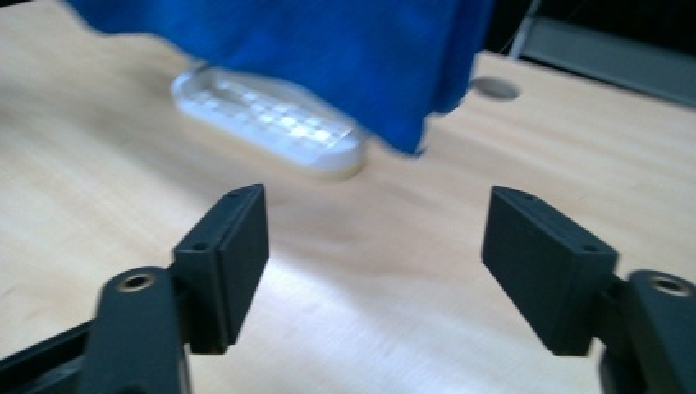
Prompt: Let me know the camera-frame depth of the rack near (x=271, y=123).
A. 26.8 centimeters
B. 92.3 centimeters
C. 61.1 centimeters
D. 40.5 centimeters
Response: A

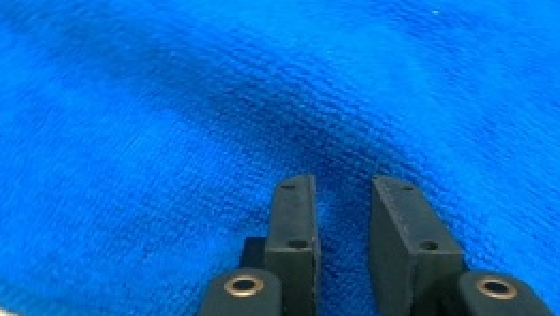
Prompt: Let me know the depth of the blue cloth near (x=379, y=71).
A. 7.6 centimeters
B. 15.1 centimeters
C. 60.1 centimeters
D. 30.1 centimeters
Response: B

